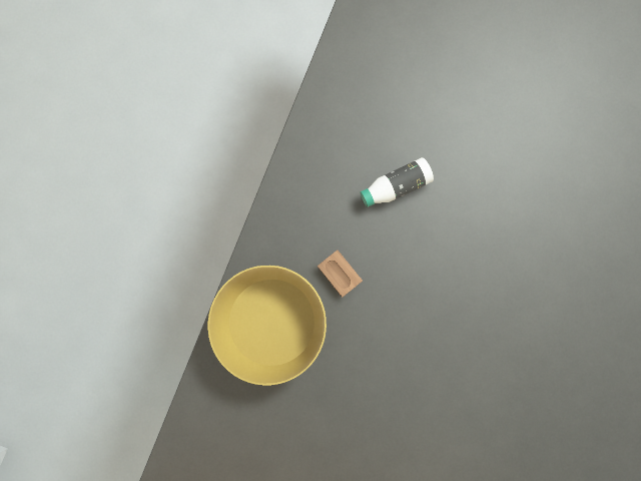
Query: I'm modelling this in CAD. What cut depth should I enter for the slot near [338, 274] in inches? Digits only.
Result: 0.3
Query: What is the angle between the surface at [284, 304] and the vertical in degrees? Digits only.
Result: 90
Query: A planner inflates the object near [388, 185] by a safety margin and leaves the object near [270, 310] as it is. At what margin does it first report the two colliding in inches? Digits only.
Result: 6.6
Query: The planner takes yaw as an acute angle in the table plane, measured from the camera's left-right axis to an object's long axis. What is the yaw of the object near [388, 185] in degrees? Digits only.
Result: 25
